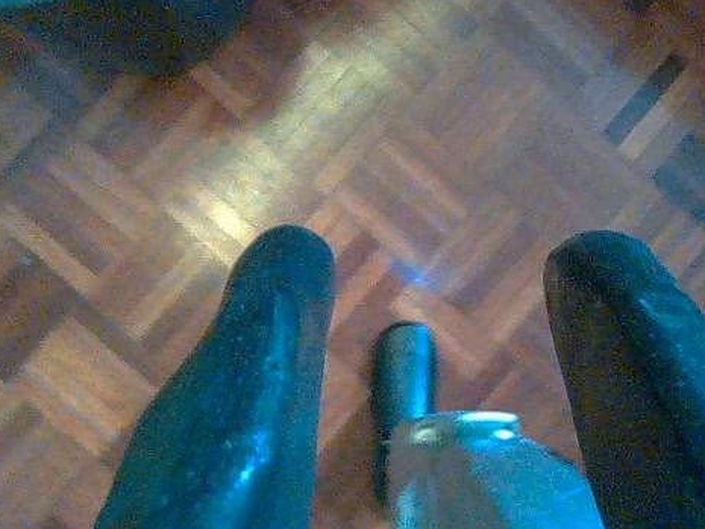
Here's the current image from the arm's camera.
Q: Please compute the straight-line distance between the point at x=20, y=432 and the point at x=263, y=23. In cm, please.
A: 50 centimetres.
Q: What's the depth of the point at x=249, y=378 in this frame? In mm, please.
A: 63 millimetres.
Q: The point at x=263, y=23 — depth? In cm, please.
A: 65 centimetres.
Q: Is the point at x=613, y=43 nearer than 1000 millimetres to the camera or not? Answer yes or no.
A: Yes.
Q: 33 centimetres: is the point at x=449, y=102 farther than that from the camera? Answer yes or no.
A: Yes.
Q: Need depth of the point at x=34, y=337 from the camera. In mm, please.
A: 672 millimetres.
